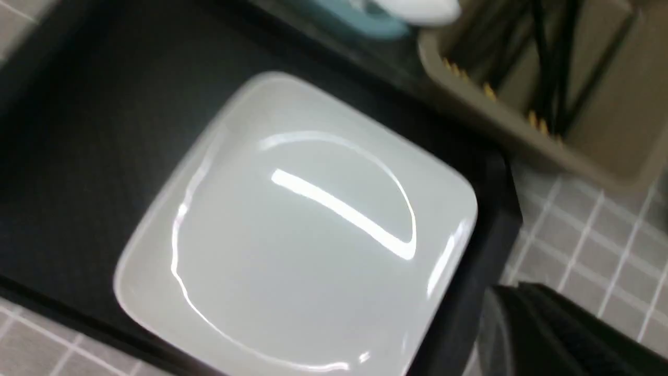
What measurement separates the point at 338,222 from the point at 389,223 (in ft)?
0.15

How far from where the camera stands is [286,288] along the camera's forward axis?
0.38 m

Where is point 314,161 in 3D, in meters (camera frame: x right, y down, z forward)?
(-0.025, -0.031, 0.405)

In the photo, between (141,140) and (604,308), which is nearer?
(141,140)

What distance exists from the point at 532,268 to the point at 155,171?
0.34 m

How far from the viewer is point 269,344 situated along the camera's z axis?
1.222ft

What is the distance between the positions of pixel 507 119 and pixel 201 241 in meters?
0.26

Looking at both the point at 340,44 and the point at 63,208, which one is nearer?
the point at 63,208

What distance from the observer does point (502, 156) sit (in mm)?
430

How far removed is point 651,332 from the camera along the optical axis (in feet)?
1.48

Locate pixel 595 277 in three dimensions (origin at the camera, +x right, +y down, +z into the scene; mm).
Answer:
(239, 76, 451)

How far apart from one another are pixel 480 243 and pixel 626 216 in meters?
0.17

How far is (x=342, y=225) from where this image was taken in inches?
15.78

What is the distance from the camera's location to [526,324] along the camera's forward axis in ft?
0.30

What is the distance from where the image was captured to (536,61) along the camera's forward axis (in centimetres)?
47.0

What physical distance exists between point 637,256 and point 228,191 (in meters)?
0.39

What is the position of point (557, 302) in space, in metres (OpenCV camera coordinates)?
(0.045, 0.022, 0.100)

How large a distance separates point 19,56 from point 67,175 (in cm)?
9.3

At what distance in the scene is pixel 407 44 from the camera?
45.0 centimetres

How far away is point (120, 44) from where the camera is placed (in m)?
0.39

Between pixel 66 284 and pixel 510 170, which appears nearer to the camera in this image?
pixel 66 284
